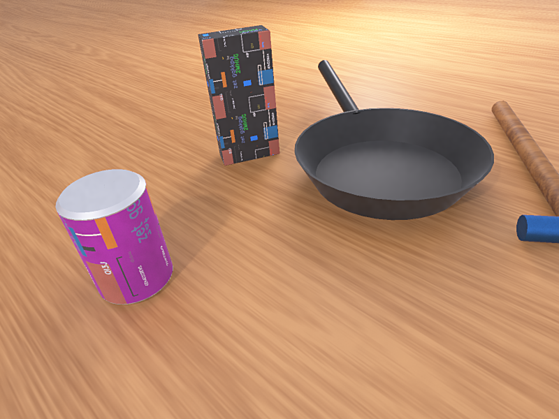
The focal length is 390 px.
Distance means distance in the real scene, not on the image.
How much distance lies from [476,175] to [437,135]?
0.375 ft

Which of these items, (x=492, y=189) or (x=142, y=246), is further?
(x=492, y=189)

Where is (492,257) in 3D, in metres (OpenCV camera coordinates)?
(0.212, 0.048, 0.387)

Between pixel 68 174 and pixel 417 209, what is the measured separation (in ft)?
1.626

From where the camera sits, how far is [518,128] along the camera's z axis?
546 mm

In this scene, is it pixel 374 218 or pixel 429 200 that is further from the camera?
pixel 374 218

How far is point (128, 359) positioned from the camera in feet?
1.062

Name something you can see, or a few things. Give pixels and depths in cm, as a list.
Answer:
- pan [390, 158]: 54.7 cm
- can [117, 234]: 32.0 cm
- box [242, 92]: 51.6 cm

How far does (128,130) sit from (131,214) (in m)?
0.427

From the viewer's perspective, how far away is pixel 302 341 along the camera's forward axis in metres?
0.325

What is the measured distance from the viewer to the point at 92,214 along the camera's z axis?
0.306 meters

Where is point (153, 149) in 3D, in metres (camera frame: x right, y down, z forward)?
(-0.204, -0.098, 0.631)

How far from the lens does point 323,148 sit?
1.847 feet

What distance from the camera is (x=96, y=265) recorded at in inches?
13.25

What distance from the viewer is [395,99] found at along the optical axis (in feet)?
2.375

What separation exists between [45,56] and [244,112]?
0.986 metres

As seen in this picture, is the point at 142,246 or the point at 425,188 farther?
the point at 425,188

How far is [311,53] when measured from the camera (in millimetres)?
1005
